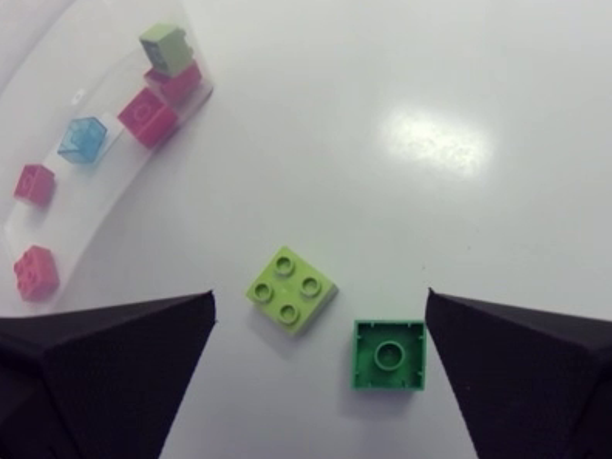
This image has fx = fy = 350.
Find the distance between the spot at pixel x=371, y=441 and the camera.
Around 5.9 in.

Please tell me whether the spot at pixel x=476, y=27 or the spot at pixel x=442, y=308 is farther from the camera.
The spot at pixel x=476, y=27.

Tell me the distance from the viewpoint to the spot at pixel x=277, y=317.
Around 6.2 in.

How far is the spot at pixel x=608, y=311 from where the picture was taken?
Around 5.5 in.

